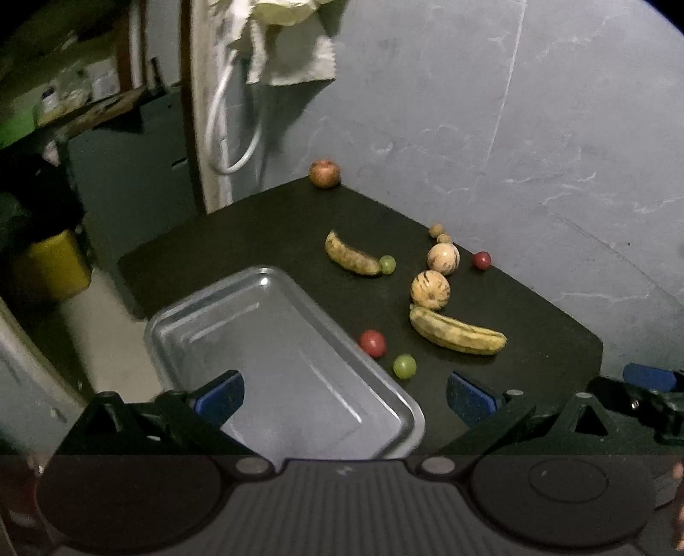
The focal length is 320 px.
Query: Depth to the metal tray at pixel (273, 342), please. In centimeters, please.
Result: Its depth is about 36.5 cm.
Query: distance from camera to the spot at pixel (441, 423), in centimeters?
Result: The depth is 31.1 cm.
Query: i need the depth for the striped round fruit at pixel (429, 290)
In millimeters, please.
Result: About 394 mm from the camera.
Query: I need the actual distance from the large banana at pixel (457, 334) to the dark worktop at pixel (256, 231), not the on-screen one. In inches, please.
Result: About 14.1 in, straight-line.
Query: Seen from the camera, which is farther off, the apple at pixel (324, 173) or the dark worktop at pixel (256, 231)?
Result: The apple is the farther one.
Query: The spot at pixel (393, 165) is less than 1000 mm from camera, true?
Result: yes
